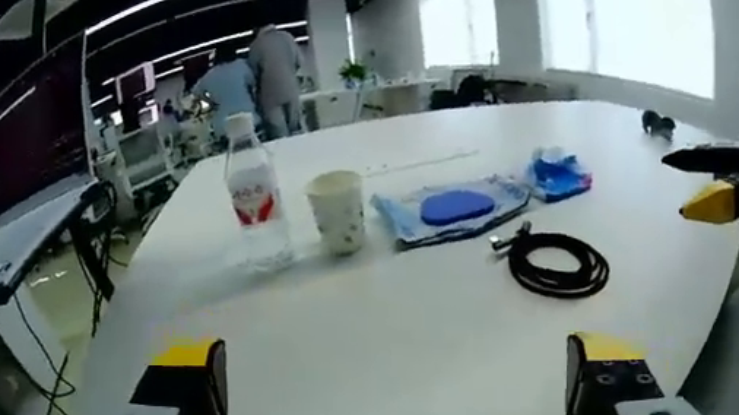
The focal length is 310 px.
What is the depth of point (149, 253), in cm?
39.9
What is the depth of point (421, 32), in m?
4.19
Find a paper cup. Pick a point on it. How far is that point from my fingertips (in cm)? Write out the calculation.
Where the fingertips would meet: pixel (379, 330), depth: about 12.4 cm
Paper cup: pixel (332, 205), depth: about 31.9 cm
Forward = object depth - fingertip depth = 31.9 - 12.4 = 19.5 cm
Right of the fingertips: about -5.3 cm
Down from the fingertips: about -5.7 cm
Distance = sqrt(forward^2 + right^2 + down^2) = sqrt(19.5^2 + (-5.3)^2 + (-5.7)^2) = 21.0 cm
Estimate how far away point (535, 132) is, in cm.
82.1
